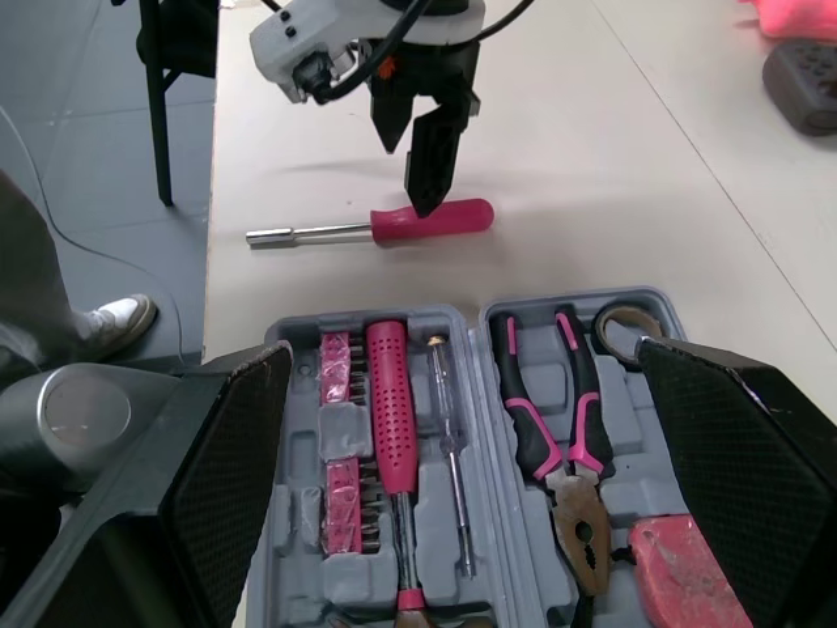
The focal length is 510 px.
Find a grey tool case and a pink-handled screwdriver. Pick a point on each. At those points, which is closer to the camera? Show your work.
Grey tool case: pixel (301, 588), depth: about 23.9 cm
Pink-handled screwdriver: pixel (454, 216), depth: about 35.5 cm
Depths: 23.9 < 35.5
Answer: grey tool case
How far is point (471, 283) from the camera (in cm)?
34.3
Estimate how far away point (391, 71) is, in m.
0.259
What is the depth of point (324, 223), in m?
0.375
